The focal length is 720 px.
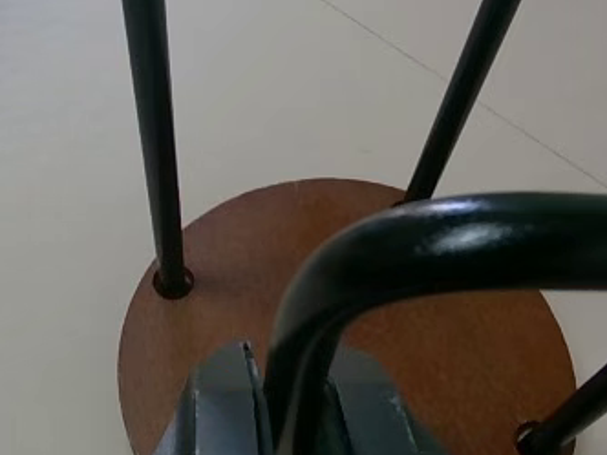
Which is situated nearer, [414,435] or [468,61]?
[414,435]

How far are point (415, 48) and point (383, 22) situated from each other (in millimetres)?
15

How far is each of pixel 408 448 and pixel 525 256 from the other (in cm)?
2.5

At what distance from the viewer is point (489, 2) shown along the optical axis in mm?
138

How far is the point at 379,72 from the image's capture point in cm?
24.1

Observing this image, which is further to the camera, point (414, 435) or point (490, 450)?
point (490, 450)

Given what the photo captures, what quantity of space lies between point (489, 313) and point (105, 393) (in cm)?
8.9

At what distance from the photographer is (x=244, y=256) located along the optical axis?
0.602 ft

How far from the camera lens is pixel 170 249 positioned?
0.15 m

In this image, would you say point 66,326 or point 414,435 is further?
point 66,326

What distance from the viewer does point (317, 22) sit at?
0.25 metres

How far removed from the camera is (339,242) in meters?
0.06

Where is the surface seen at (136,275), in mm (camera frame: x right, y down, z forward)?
(-42, 12, 177)

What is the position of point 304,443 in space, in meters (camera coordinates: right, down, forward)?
(0.000, 0.024, 0.081)

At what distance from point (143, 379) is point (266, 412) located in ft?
0.31

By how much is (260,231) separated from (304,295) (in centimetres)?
12.6

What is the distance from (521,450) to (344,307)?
0.374 feet

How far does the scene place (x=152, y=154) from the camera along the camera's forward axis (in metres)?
0.12

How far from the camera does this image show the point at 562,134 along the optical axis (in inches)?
9.50

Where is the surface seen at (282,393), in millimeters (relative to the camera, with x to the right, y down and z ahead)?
(-2, 17, 74)

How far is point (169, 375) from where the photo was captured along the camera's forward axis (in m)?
0.16
